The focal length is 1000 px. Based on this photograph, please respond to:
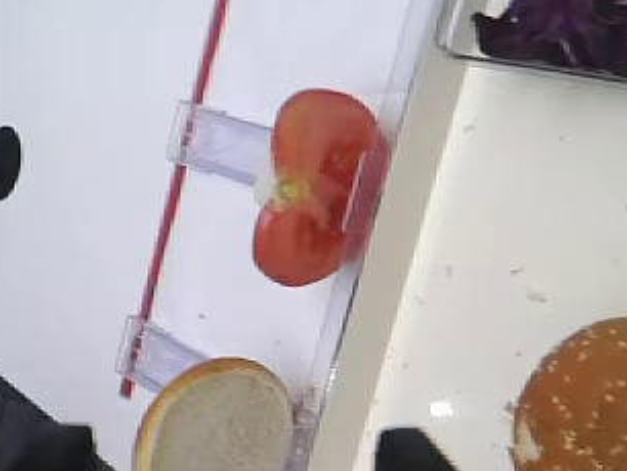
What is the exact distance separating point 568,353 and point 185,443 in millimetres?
199

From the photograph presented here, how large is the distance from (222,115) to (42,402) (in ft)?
0.843

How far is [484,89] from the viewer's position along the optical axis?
460 mm

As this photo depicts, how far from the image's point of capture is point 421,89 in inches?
17.95

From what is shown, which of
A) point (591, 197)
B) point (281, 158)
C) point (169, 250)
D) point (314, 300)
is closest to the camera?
point (591, 197)

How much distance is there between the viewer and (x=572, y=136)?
1.403 ft

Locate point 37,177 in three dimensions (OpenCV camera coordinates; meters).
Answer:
(-0.203, -0.043, 0.723)

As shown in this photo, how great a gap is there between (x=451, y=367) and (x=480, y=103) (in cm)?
12.0

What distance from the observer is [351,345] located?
0.473m

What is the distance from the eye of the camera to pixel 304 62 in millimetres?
542

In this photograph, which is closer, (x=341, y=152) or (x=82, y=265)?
(x=341, y=152)

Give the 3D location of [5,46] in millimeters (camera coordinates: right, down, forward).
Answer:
(-243, -150, 775)

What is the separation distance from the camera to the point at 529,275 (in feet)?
1.427

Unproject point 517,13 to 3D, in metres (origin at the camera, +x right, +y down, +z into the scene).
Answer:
(0.085, -0.094, 0.430)

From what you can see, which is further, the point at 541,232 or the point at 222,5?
the point at 222,5

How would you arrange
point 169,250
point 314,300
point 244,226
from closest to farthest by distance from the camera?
point 314,300 < point 244,226 < point 169,250

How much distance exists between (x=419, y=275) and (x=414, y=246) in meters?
0.014

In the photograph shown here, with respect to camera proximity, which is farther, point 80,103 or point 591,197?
point 80,103

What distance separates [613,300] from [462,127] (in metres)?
0.107

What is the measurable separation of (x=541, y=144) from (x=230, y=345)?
0.711 feet

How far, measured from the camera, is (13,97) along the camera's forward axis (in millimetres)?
757

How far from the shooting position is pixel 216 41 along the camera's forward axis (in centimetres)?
59.8

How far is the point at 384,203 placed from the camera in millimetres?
462
